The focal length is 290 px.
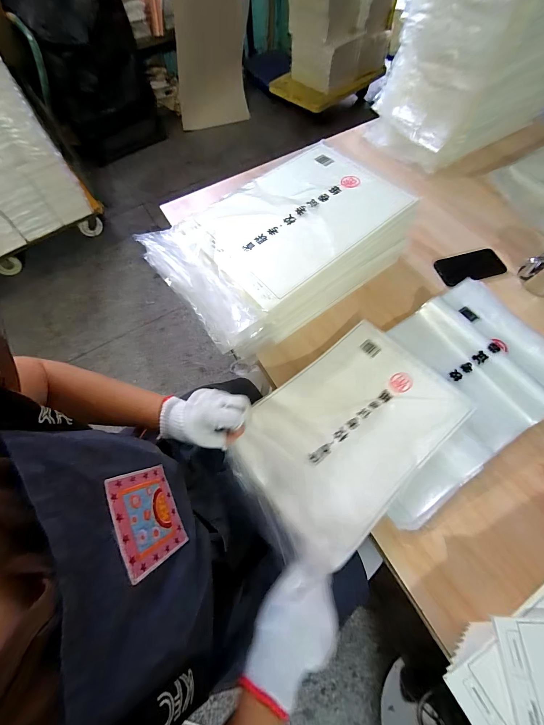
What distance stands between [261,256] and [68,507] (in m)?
0.44

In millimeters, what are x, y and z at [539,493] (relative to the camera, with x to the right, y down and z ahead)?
(441, 216, 474)

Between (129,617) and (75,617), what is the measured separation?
43mm

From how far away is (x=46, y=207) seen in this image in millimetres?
1570

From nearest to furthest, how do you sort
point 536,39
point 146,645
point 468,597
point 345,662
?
point 146,645
point 468,597
point 536,39
point 345,662

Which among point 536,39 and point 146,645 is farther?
point 536,39

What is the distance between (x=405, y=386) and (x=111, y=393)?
49.7 centimetres

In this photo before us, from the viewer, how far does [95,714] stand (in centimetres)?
16.2

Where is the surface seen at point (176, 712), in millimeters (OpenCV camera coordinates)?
(-66, 242, 199)

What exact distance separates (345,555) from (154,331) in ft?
5.11

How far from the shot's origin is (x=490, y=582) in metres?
0.43

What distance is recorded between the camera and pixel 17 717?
0.14 metres

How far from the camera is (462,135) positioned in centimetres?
71.4

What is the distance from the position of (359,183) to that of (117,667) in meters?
0.72

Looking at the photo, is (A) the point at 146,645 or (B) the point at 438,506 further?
(B) the point at 438,506

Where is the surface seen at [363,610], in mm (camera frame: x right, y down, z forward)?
(333, 907, 1050)

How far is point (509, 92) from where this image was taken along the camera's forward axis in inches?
27.56

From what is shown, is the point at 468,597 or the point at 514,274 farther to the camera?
the point at 514,274

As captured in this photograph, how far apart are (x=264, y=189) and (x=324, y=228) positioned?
0.525ft

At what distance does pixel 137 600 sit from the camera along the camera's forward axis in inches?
8.38

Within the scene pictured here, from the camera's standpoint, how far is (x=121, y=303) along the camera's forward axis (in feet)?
5.82

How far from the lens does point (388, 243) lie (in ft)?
1.95

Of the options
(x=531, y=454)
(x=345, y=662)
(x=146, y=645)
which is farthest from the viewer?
(x=345, y=662)
